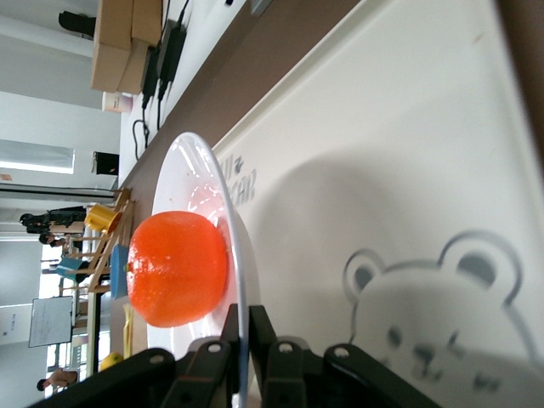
Camera-to-plate at [191, 184] range? Roughly is fine.
=> Around 25 cm
In the real world, how wide is the orange at [176, 274]? Roughly is fine.
=> Around 6 cm
Depth of the orange at [176, 274] from the viewer? Roughly is fine.
=> Around 19 cm
